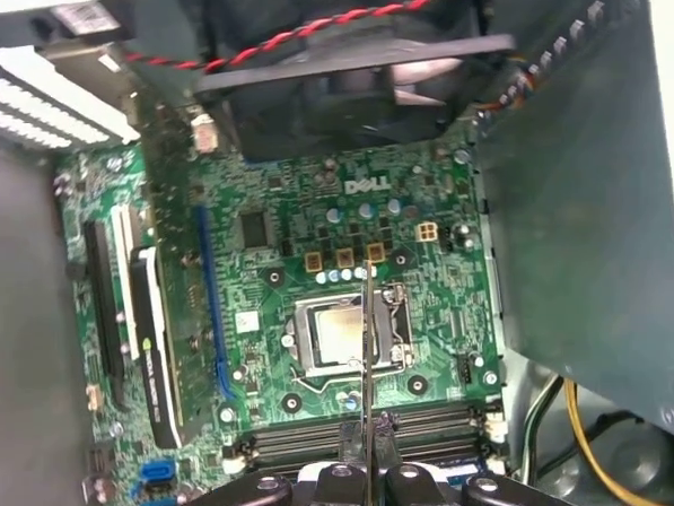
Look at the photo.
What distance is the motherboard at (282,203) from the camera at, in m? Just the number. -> 0.266
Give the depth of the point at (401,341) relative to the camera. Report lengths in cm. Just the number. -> 26.2
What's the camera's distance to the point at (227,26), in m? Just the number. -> 0.125
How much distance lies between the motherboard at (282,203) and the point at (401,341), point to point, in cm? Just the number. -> 10.7
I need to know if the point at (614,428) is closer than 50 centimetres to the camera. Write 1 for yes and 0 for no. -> 1
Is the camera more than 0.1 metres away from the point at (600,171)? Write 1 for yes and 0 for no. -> 1
